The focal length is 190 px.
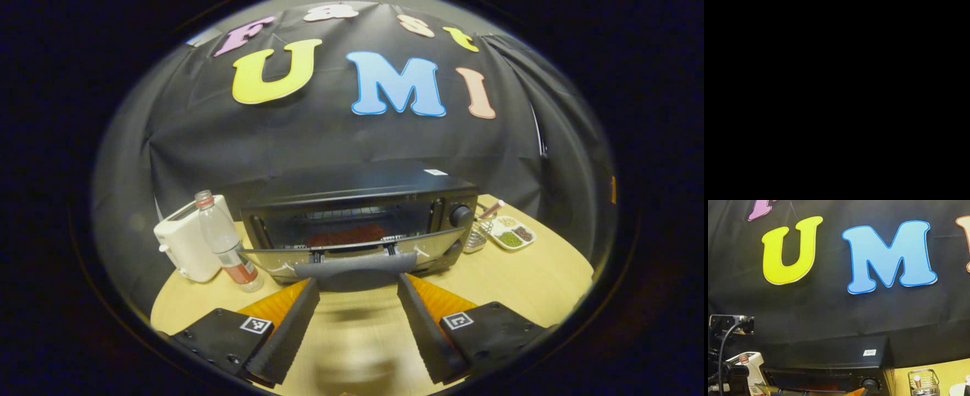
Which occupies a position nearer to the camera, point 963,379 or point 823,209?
point 963,379

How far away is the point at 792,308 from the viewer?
79.9 centimetres

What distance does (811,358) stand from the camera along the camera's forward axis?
45.3 cm

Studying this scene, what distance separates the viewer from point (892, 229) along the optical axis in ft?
2.212

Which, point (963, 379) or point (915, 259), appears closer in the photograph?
point (963, 379)

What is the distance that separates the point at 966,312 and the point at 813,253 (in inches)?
26.45

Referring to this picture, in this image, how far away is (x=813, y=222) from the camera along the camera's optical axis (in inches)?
30.76

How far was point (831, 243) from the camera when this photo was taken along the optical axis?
75.0 centimetres

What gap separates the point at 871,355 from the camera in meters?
0.399

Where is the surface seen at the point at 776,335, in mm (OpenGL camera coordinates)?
(-304, -180, -826)

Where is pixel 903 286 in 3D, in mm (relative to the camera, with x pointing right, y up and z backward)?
(234, 51, -656)

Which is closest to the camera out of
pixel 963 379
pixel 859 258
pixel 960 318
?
pixel 963 379

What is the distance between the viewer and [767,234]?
852 millimetres

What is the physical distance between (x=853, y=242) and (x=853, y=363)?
53.9 centimetres

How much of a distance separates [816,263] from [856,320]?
0.308 m

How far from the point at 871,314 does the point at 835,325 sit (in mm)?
154

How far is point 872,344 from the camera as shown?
48.8 cm

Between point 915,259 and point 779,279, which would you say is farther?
point 779,279

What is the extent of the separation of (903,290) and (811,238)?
46.9cm

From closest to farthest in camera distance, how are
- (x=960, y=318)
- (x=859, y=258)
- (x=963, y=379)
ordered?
(x=963, y=379)
(x=960, y=318)
(x=859, y=258)

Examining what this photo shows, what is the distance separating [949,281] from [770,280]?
760 mm

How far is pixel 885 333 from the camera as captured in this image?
26.55 inches

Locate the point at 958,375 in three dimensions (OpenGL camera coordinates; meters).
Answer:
(0.359, -0.284, -0.453)
